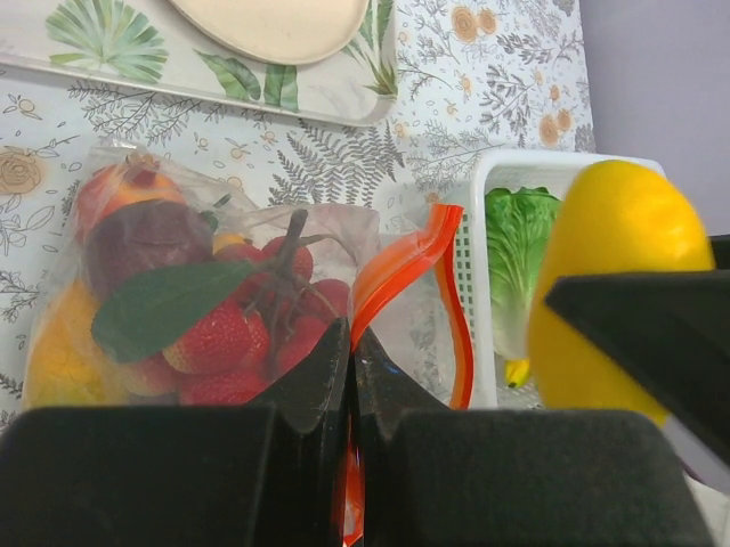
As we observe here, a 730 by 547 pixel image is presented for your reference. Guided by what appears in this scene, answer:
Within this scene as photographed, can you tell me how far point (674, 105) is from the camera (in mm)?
594

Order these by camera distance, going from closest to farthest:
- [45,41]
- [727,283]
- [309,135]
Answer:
[727,283] < [45,41] < [309,135]

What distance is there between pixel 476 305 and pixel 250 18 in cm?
28.6

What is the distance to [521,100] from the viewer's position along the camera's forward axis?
551mm

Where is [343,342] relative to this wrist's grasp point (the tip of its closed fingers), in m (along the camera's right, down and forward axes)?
(-0.002, -0.001, -0.030)

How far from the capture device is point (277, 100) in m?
0.369

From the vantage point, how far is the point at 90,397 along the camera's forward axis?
0.828 feet

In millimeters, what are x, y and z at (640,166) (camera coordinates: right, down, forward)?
(100, -39, 156)

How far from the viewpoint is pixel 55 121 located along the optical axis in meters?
0.289

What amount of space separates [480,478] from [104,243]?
0.975ft

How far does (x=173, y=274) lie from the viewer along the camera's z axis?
0.271m

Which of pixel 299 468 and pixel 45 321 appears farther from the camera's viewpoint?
pixel 45 321

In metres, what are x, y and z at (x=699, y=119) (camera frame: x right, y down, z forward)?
(0.448, -0.207, 0.576)

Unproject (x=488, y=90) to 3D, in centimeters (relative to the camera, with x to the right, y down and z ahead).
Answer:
(15.4, -21.8, 51.7)

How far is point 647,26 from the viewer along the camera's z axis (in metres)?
0.597

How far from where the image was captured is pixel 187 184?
1.072ft

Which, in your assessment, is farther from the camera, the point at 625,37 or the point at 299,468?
the point at 625,37

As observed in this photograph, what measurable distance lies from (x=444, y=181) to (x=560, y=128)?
235 mm

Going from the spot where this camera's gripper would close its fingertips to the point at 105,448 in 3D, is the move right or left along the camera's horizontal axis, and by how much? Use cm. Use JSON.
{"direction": "left", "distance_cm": 1.6}

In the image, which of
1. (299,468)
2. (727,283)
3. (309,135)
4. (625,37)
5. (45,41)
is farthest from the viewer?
(625,37)

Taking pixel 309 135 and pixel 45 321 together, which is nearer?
pixel 45 321

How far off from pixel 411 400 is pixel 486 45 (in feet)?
1.778

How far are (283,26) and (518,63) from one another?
32.6cm

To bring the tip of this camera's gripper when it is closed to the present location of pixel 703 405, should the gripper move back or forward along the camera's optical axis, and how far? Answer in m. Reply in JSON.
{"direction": "back", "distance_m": 0.018}

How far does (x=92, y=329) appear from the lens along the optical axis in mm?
259

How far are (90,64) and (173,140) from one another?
0.068m

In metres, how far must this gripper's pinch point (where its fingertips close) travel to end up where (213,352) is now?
0.131
